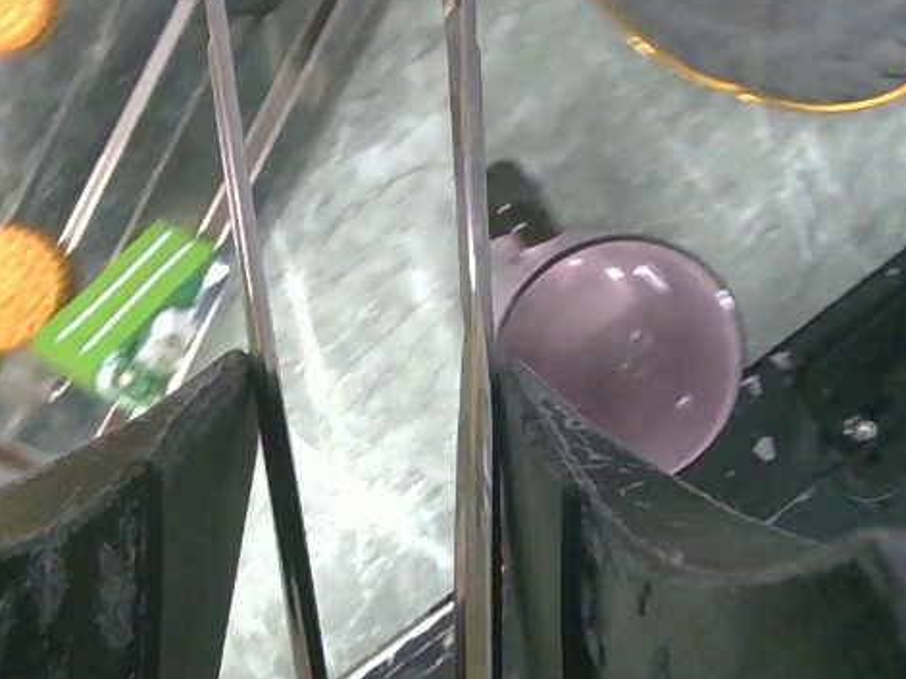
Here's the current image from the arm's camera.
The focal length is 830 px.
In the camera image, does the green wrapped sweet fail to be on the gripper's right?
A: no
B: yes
B
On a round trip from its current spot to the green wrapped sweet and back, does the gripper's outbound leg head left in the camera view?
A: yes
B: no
A
